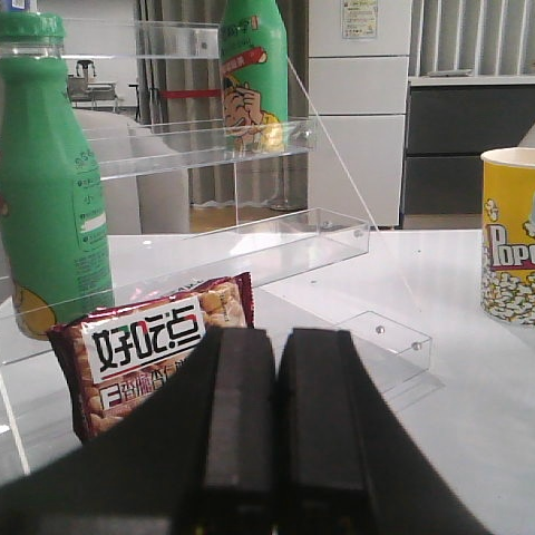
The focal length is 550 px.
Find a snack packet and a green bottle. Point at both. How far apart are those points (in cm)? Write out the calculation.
Snack packet: pixel (118, 353), depth: about 35.5 cm
Green bottle: pixel (47, 175), depth: about 34.5 cm
Offset in the image plane: about 12.1 cm
Depth offset = 35.5 - 34.5 = 1.0 cm
Total distance = sqrt(offset in the image plane^2 + depth offset^2) = sqrt(12.1^2 + 1.0^2) = 12.1 cm
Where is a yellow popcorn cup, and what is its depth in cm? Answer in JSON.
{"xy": [519, 255], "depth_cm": 55.2}
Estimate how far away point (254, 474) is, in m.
0.07
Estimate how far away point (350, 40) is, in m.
3.10
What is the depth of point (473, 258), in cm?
76.9
